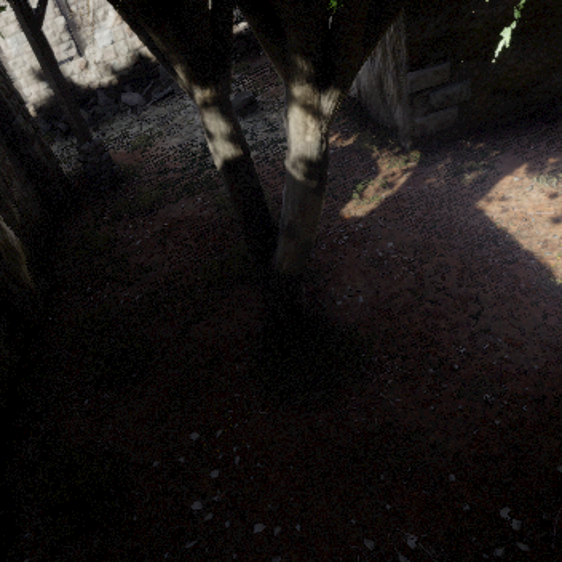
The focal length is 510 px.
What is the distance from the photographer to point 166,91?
59.7 feet

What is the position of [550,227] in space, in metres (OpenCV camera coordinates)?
(3.74, -0.73, 8.05)

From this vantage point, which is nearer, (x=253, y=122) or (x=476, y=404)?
(x=476, y=404)

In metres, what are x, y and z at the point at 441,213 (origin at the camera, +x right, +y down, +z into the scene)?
(2.54, -1.08, 8.94)

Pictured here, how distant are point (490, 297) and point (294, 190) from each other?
358cm

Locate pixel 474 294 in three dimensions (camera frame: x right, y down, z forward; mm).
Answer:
(2510, 200, 7286)

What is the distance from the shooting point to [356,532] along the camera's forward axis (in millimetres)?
5098

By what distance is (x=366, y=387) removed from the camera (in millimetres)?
6482

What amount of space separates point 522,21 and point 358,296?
5.62 metres

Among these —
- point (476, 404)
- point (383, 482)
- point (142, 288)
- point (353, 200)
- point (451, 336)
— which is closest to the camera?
point (383, 482)

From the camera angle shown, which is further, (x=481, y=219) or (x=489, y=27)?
(x=489, y=27)

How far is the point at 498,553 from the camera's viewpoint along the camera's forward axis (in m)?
4.74

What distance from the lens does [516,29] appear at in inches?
379

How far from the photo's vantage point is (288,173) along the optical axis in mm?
4899

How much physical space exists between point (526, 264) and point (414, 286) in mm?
1421

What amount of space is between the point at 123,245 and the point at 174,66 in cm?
658

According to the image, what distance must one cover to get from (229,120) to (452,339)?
3868 millimetres

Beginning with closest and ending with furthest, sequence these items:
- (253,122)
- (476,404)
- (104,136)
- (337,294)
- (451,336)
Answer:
1. (476,404)
2. (451,336)
3. (337,294)
4. (253,122)
5. (104,136)

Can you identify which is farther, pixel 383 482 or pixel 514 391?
pixel 514 391

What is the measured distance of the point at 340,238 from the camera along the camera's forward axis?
9.04m

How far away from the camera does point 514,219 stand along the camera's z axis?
27.5 feet

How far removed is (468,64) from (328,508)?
804 centimetres

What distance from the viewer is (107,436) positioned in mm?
6685
